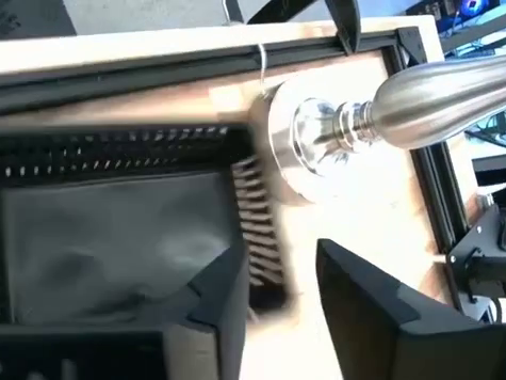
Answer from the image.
* **the black basket at <110, 235> approach depth from the fingertips:** 0.12 m
* **the black basket at <110, 235> lateral offset relative to the gripper:** left by 0.11 m
